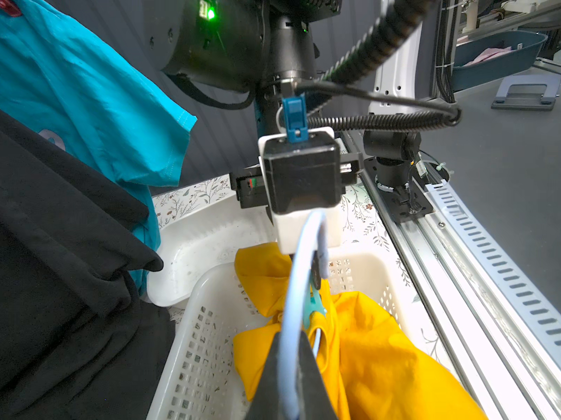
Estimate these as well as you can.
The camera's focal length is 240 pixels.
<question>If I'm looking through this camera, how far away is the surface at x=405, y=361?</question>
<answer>7.7in</answer>
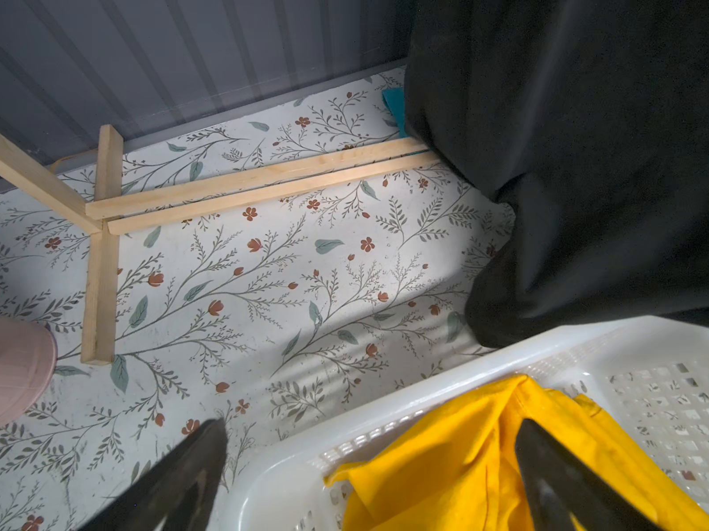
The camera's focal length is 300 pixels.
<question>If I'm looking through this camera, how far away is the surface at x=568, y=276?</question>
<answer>7.2in</answer>
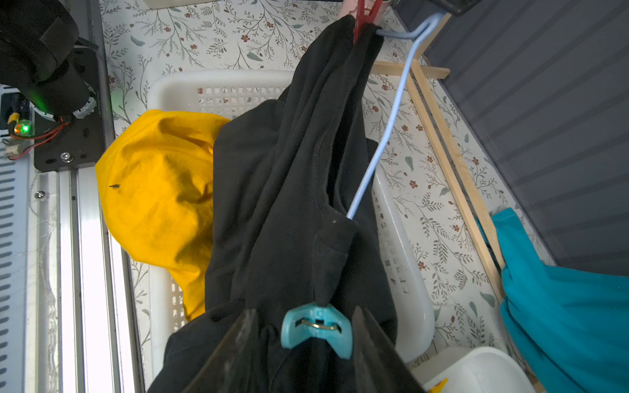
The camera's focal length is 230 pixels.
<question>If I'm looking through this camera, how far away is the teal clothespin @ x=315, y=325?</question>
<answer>4.9in</answer>
